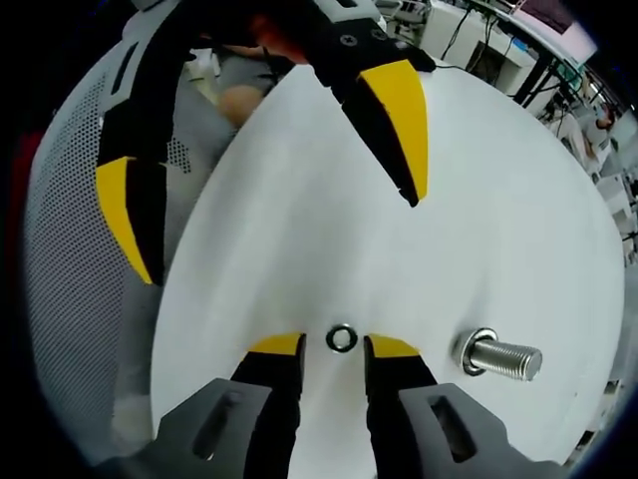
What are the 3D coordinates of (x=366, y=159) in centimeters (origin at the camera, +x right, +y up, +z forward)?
(3.1, 6.6, 15.4)

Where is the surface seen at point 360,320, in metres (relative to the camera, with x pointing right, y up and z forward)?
(0.021, -0.048, 0.125)

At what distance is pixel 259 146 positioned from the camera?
16.0cm

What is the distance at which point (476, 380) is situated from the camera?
4.25 inches

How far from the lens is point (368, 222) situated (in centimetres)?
14.0

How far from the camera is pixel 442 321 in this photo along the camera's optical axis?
12.2 cm

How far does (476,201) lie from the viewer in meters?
0.14

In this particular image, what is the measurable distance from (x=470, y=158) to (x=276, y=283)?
0.20 meters

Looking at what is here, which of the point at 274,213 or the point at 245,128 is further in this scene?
the point at 245,128

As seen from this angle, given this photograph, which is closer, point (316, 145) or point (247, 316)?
point (247, 316)

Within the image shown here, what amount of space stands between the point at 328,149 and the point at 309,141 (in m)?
0.02

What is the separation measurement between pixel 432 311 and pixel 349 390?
0.08 metres

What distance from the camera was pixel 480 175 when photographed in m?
0.15

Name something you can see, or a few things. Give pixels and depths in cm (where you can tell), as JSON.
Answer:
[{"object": "white table", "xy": [498, 200], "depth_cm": 14.4}, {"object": "small silver ring washer", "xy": [341, 338]}]

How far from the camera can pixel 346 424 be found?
0.346 ft

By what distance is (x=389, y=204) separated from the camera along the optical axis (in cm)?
14.4

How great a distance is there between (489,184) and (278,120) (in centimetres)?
20.6
